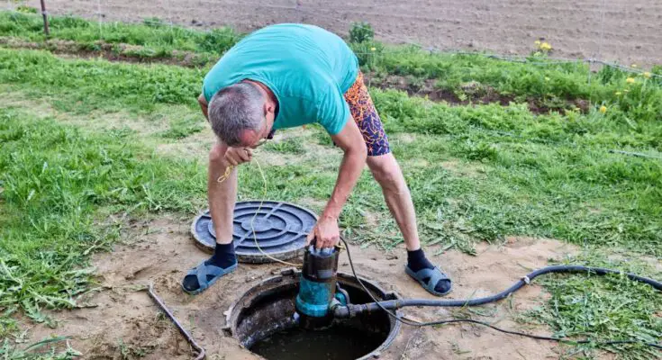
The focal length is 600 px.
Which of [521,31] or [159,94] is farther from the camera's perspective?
[521,31]

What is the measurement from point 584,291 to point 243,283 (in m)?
1.89

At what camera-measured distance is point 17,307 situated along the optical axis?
3.09 meters

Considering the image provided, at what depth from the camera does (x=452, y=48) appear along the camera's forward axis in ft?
29.1

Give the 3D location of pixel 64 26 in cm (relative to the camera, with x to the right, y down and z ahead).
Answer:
(-429, -247, 972)

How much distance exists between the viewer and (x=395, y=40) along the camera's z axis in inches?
361

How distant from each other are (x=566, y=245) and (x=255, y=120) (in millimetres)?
2442

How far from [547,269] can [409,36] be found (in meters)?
6.54

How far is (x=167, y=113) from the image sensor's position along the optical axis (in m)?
6.21

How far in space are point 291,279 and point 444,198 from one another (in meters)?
1.51

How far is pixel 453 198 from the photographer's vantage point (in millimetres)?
4457

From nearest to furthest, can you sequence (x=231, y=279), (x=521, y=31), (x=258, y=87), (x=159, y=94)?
(x=258, y=87) < (x=231, y=279) < (x=159, y=94) < (x=521, y=31)

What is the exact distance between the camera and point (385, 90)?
6957 millimetres

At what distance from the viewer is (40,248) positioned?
362 centimetres

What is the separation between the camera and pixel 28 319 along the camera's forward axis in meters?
3.03

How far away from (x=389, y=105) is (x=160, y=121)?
230 centimetres

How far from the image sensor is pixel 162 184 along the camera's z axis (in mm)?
4523

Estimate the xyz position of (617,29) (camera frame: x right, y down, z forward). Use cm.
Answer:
(425, -224, 895)

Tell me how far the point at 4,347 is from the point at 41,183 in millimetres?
1789

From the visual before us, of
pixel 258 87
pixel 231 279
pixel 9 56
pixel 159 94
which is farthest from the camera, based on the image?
pixel 9 56

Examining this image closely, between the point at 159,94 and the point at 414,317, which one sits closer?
the point at 414,317

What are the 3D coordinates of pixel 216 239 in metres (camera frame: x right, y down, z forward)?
(-0.64, 0.34, 3.38)

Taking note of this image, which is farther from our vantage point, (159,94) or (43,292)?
(159,94)
